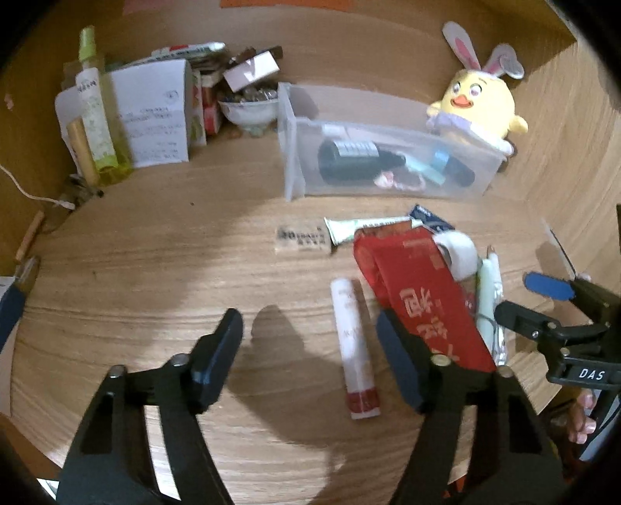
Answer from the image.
Could you figure out which of the bowl at (248,110) and the red cap at (363,402) is farther away? Reply in plain English.
=> Of the bowl at (248,110) and the red cap at (363,402), the one with the larger depth is the bowl.
Depth reading at the yellow chick plush at (476,105)? A rough figure will do. Reply in plain English.
=> From the lens, the yellow chick plush at (476,105) is about 262 millimeters away.
Which one is closer up, the small printed block at (303,241) or the red packet at (420,288)? Reply in plain English.
=> Of the two, the small printed block at (303,241) and the red packet at (420,288), the one nearest the camera is the red packet.
Find the distance between the small printed block at (303,241) and pixel (389,293). A rough figure will do. Reply in plain English.
=> The actual distance between the small printed block at (303,241) and pixel (389,293) is close to 70 millimeters.
Pixel (391,232) — depth? A rough figure will do. Reply in plain English.
=> Judging by eye, pixel (391,232) is 160 millimeters from the camera.
Who's farther from the camera here, pixel (232,375) or the white tape roll at (460,252)? Reply in plain English.
=> When pixel (232,375) and the white tape roll at (460,252) are compared by camera distance, the farther is the white tape roll at (460,252).
